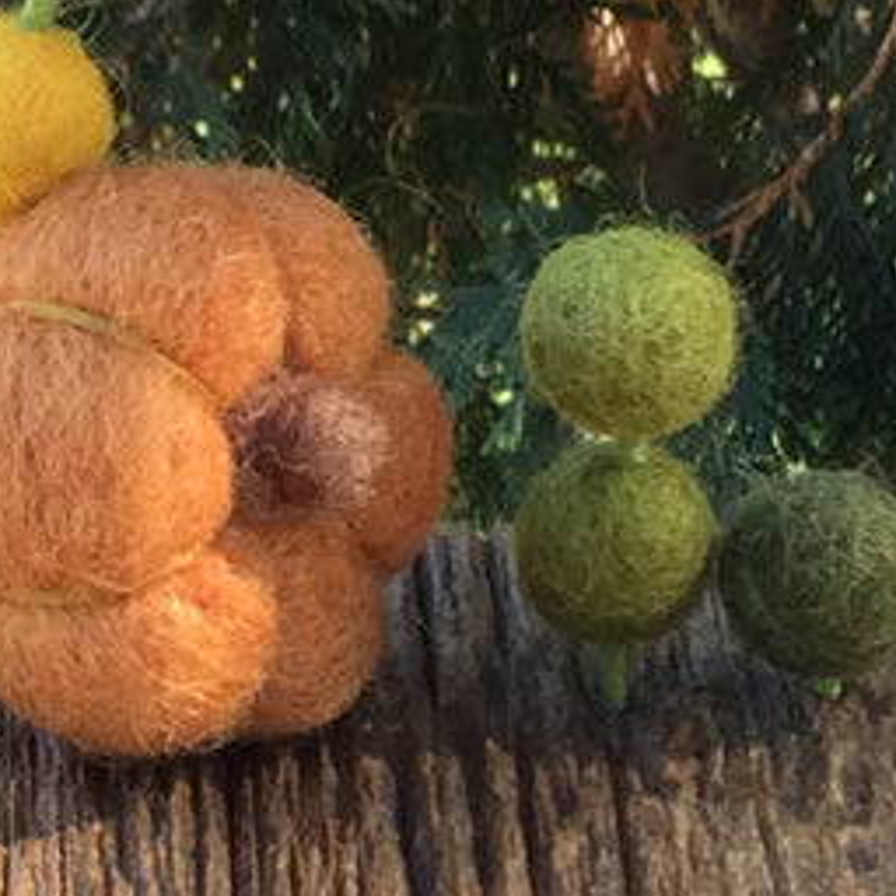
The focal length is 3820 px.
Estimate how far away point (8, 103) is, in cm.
40.4
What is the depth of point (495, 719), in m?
0.440
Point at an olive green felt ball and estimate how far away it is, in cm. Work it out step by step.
Location: (628, 330)
Opposite edges: (523, 316), (733, 344)
Span in pixels = √((733 − 523)² + (344 − 316)²) = 212 px
True span ≈ 2.2 cm
Depth = focal length × true span / span in pixels = 3820 × 2.2 / 212 = 39.6 cm
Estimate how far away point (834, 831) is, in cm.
41.9
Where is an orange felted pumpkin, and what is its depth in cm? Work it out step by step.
Location: (162, 460)
Opposite edges: (162, 166), (162, 747)
Span in pixels = 747 − 166 = 581 px
True span ≈ 6.1 cm
Depth = focal length × true span / span in pixels = 3820 × 6.1 / 581 = 40.1 cm
